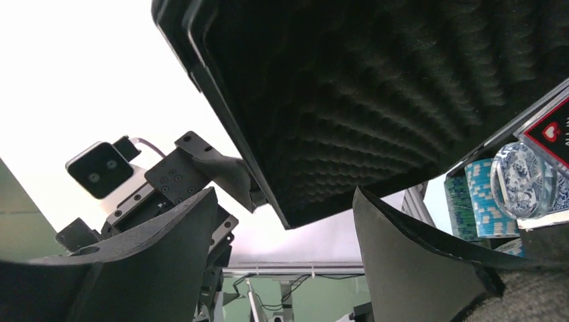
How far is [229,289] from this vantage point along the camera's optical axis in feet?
2.99

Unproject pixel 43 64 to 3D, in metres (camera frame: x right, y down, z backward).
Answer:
(-0.459, -0.182, -0.540)

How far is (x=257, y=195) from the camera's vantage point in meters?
0.23

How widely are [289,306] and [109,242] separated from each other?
3.073 feet

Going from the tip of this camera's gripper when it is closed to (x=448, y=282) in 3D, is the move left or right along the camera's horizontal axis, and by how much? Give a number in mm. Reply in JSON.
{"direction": "right", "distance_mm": 37}

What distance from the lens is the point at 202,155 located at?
255mm

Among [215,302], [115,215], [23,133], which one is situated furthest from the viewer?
[23,133]

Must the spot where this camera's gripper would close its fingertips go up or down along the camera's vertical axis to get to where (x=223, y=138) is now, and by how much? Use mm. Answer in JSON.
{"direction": "up", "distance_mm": 64}

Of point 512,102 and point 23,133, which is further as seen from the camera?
point 23,133

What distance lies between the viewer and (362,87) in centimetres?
17.5

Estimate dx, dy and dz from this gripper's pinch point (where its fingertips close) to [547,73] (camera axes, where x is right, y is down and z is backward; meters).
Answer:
(0.169, -0.073, -0.034)

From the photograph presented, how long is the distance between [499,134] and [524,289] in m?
0.24

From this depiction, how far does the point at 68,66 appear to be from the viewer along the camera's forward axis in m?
0.54

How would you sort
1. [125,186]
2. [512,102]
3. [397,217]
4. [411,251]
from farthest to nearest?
[125,186]
[512,102]
[397,217]
[411,251]

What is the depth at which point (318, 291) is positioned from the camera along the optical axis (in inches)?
33.55

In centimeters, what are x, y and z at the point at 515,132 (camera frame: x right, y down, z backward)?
(17.0, -2.1, -21.2)

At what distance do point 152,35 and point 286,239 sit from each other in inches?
21.93

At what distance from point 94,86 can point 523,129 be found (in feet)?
2.17

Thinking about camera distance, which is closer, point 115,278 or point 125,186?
point 115,278

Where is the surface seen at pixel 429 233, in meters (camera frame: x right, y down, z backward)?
(0.043, 0.022, -0.087)

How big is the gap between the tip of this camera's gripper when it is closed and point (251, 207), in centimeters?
9.4

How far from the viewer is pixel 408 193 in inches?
25.37

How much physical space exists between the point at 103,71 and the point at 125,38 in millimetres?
88

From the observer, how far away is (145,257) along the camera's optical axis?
0.07 metres

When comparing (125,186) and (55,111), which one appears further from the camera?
(55,111)

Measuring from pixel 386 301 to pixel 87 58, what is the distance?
2.071ft

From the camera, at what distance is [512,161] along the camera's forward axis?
0.22 meters
